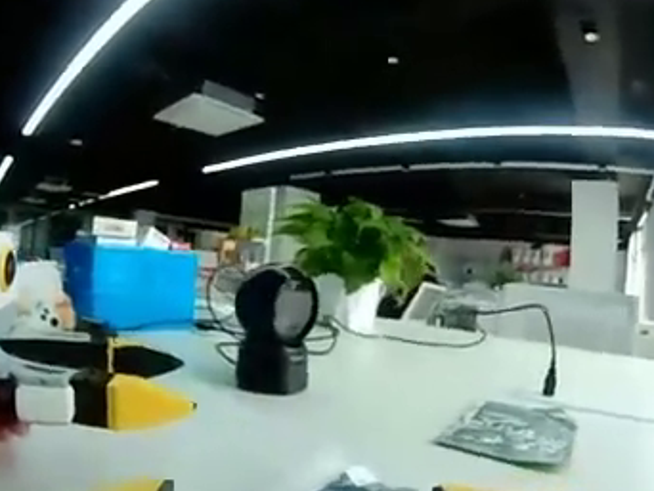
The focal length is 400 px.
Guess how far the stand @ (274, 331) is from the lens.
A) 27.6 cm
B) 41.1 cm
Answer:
B
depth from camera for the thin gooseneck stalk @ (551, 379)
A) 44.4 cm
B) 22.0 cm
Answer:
A
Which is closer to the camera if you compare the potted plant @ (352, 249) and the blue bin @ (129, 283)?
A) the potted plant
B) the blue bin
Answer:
B
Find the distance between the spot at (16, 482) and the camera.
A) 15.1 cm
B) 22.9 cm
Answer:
A
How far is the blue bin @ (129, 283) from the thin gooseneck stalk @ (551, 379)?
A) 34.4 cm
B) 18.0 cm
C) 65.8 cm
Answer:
C
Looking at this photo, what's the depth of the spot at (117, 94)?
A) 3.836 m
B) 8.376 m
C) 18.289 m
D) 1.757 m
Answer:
A
